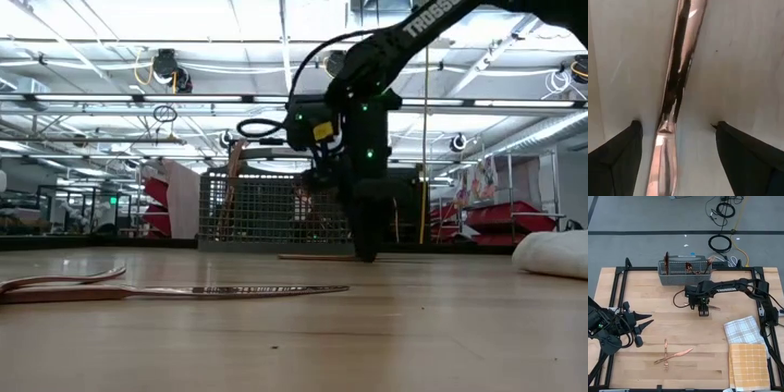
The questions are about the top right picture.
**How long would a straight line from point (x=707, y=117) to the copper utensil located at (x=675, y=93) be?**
0.027 m

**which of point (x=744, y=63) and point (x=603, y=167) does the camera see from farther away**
Point (x=744, y=63)

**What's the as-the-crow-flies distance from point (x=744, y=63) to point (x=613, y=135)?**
0.091 m

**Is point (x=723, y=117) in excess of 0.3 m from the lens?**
No

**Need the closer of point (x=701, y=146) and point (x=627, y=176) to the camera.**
Point (x=627, y=176)

